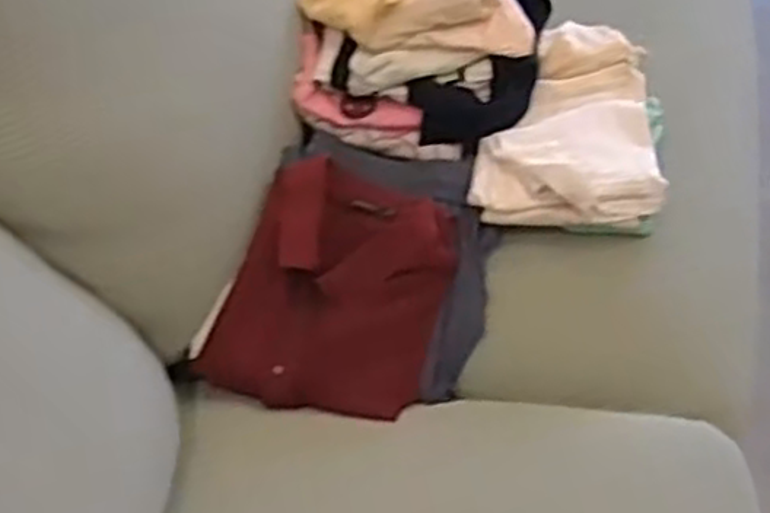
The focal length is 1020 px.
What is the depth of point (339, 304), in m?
1.000
